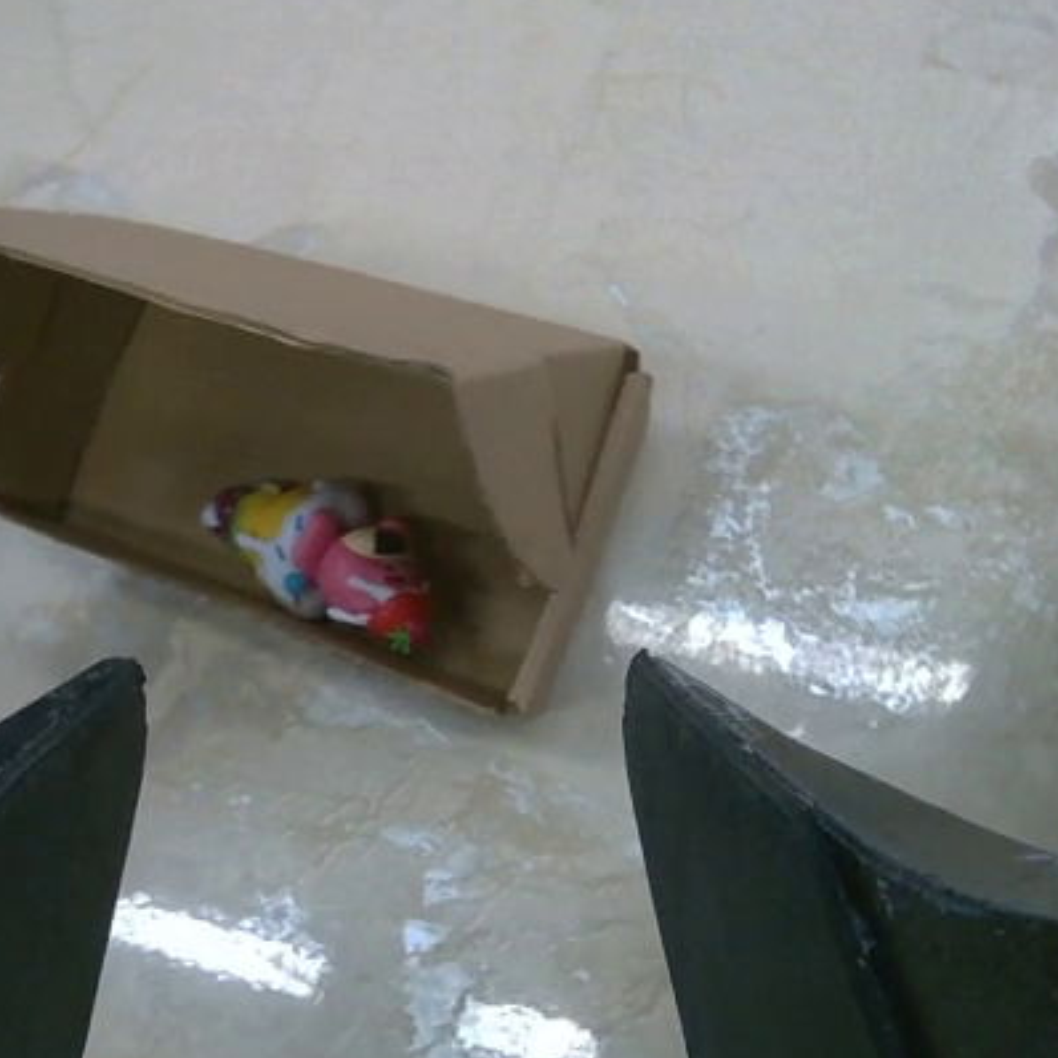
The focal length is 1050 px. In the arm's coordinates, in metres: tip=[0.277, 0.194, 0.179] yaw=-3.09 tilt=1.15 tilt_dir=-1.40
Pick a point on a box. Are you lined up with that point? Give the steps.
Box: at (288, 405)
Where the gripper would land if it went straight down: (528, 757)
Offset right in the picture ≈ -0.072 m
Offset up in the picture ≈ 0.114 m
Picture right, in the arm's axes = (cos(yaw), sin(yaw)) = (cos(-3.09), sin(-3.09)) = (-0.999, -0.052)
Picture up, in the arm's axes = (-sin(yaw), cos(yaw)) = (0.052, -0.999)
Move = offset right × picture right + offset up × picture up = -0.072 × (-0.999, -0.052) + 0.114 × (0.052, -0.999) = (0.078, -0.110) m
Target = tip + move = (0.277, 0.194) + (0.078, -0.110) = (0.355, 0.084) m
Distance to move = √(0.078² + (-0.110)²) = 0.135 m
Lined up (within 0.02 m)? 0.135 ≥ 0.02, so no
